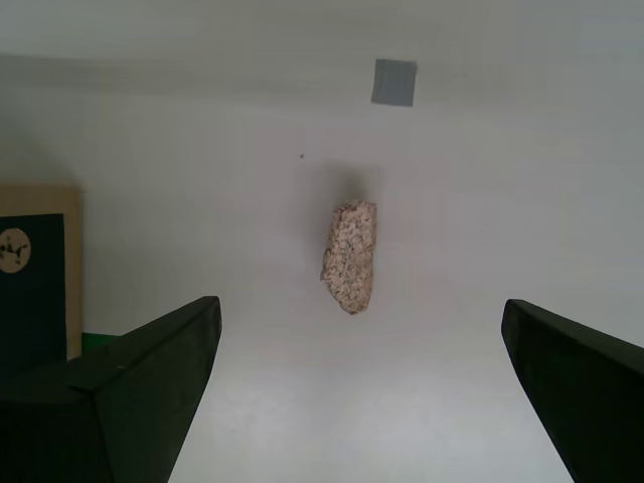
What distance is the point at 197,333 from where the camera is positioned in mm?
91

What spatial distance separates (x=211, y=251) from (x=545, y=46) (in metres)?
0.24

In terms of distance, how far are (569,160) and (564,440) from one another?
0.685 feet

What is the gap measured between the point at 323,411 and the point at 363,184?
0.15 meters

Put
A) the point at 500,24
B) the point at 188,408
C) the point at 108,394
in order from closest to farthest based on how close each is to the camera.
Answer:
the point at 108,394, the point at 188,408, the point at 500,24

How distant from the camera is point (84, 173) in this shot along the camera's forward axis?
241 millimetres

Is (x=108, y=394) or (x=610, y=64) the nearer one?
(x=108, y=394)

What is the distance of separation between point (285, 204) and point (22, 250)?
139 mm

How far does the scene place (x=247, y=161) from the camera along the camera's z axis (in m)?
0.24

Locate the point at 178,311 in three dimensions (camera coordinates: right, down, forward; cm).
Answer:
(-3.6, 1.6, 9.5)

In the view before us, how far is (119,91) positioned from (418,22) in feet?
0.60

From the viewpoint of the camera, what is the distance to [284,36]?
232 millimetres

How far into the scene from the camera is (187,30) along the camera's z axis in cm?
23.1

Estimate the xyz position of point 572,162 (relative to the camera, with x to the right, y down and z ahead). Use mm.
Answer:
(152, -51, 241)

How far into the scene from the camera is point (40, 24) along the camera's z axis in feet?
0.76

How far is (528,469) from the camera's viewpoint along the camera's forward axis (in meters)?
0.27

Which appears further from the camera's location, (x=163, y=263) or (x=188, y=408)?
(x=163, y=263)

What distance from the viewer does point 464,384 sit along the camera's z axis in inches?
10.20

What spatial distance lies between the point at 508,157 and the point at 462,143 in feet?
0.10

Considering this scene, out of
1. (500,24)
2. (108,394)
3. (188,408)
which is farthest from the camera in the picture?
(500,24)

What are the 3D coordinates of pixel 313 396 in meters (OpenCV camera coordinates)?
(-0.009, 0.102, 0.261)

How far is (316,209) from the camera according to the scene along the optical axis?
24.7 centimetres
